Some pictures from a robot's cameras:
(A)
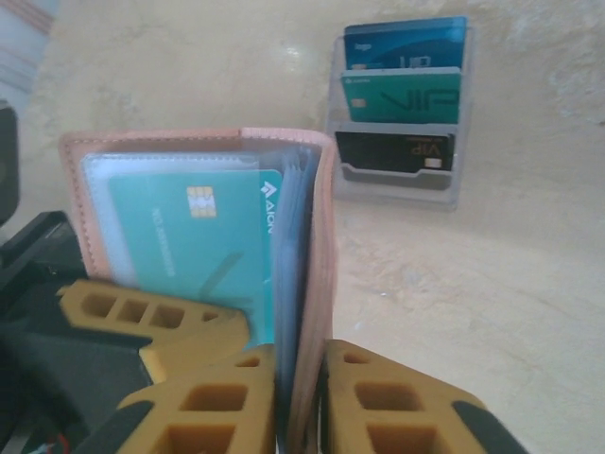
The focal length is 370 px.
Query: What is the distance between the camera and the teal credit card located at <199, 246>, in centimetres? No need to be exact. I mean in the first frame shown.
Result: 13
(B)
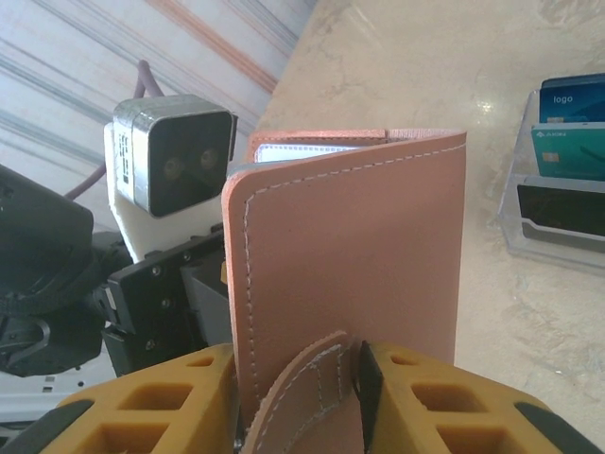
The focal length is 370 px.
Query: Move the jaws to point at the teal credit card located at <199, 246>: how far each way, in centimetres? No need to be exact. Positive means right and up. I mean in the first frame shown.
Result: (-4, 1)
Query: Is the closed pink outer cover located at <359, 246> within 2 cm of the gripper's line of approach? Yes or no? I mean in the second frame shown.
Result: No
